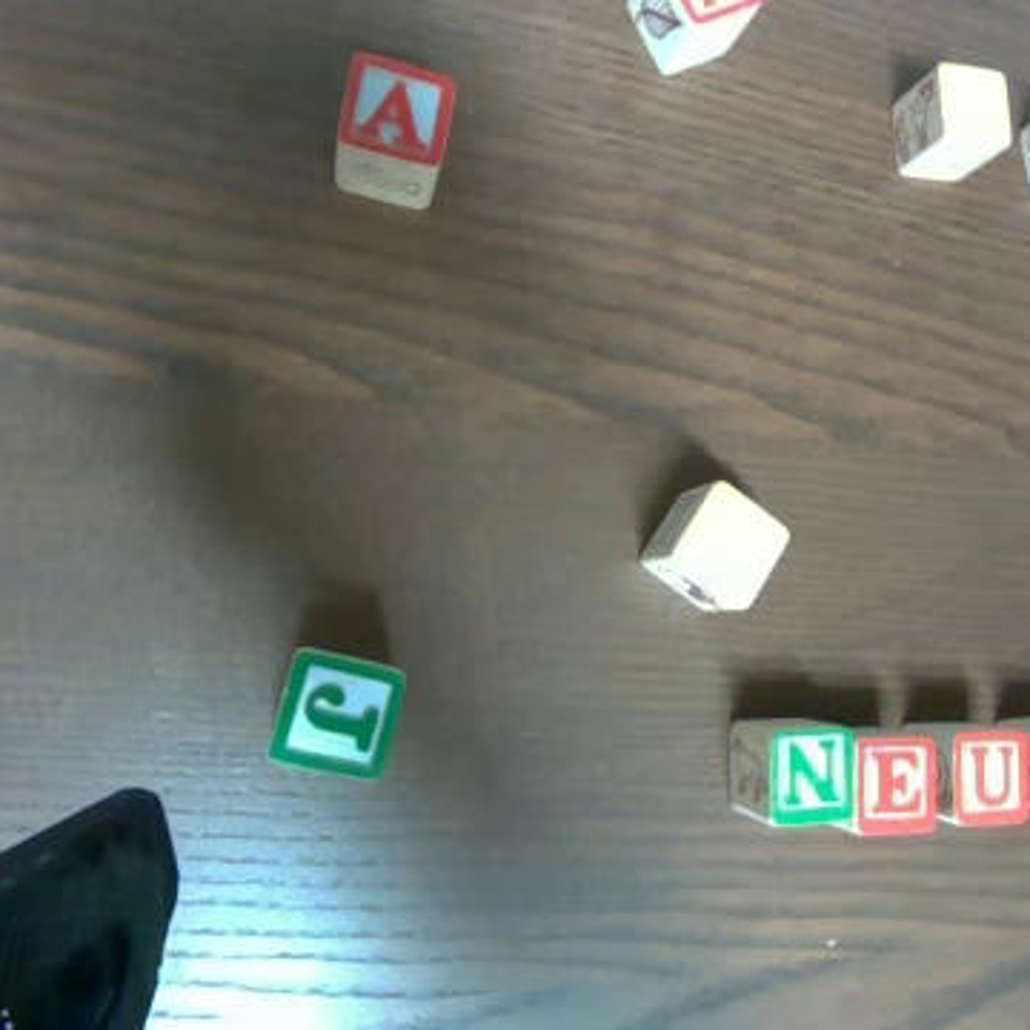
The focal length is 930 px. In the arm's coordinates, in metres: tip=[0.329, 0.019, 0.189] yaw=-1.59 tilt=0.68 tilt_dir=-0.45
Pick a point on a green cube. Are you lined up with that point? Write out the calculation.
Green cube: at (341, 699)
Where the gripper would land if lowered straight down: (400, 717)
Offset right in the picture ≈ -0.019 m
Offset up in the picture ≈ 0.007 m
Picture right, in the arm's axes = (cos(yaw), sin(yaw)) = (cos(-1.59), sin(-1.59)) = (-0.019, -1.000)
Picture up, in the arm's axes = (-sin(yaw), cos(yaw)) = (1.000, -0.019)
Move = offset right × picture right + offset up × picture up = -0.019 × (-0.019, -1.000) + 0.007 × (1.000, -0.019) = (0.007, 0.019) m
New position = tip + move = (0.329, 0.019) + (0.007, 0.019) = (0.336, 0.038) m
Distance to move = √(0.007² + 0.019²) = 0.02025 m
Lined up (within 0.02 m)? 0.02025 ≥ 0.02, so no
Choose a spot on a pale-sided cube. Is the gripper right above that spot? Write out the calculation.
Pale-sided cube: at (951, 115)
Where the gripper would land if lowered straight down: (400, 717)
Offset right in the picture ≈ 0.180 m
Offset up in the picture ≈ 0.213 m
Picture right, in the arm's axes = (cos(yaw), sin(yaw)) = (cos(-1.59), sin(-1.59)) = (-0.019, -1.000)
Picture up, in the arm's axes = (-sin(yaw), cos(yaw)) = (1.000, -0.019)
Move = offset right × picture right + offset up × picture up = 0.180 × (-0.019, -1.000) + 0.213 × (1.000, -0.019) = (0.210, -0.184) m
New position = tip + move = (0.329, 0.019) + (0.210, -0.184) = (0.539, -0.165) m
Distance to move = √(0.210² + (-0.184)²) = 0.279 m
Lined up (within 0.02 m)? 0.279 ≥ 0.02, so no
